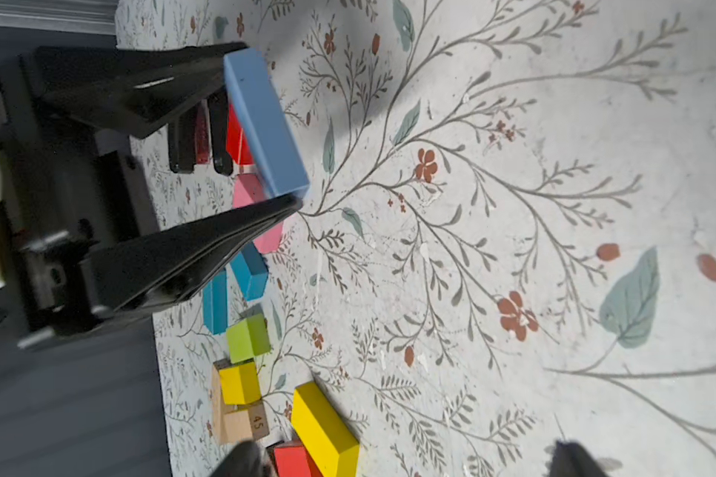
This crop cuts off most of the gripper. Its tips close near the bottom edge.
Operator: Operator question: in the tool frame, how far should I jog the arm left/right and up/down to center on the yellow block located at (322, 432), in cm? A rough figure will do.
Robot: Move the gripper 6 cm to the left and 18 cm down.
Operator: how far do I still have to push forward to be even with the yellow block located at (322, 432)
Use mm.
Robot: 151 mm more.
